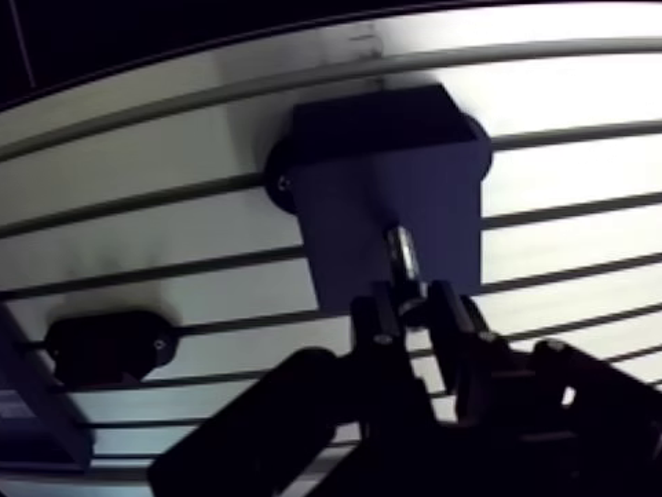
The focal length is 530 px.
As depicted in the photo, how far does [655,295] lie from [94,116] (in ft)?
1.274

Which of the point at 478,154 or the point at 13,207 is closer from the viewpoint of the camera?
the point at 478,154

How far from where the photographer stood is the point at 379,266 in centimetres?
22.5

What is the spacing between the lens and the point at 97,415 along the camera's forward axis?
1.306 feet

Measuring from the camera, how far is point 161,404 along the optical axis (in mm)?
388

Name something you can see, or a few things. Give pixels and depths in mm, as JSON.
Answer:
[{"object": "dark square block", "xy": [387, 193], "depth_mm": 204}]

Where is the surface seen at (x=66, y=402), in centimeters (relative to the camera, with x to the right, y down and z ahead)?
(-22.1, 13.0, 39.0)

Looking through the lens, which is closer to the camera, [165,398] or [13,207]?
[13,207]

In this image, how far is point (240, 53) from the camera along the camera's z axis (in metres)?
0.237

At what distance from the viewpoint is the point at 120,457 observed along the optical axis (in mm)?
439

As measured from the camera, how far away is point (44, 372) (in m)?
0.369

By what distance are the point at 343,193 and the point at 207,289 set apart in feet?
0.495

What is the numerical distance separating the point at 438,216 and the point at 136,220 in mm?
175

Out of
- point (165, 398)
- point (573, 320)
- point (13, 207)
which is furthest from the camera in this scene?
point (165, 398)

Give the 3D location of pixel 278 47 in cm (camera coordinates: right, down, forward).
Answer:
(-2.4, -9.5, 23.6)

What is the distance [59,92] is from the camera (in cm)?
24.2

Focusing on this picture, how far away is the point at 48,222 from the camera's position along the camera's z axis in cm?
29.4

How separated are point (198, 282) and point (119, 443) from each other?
0.710ft
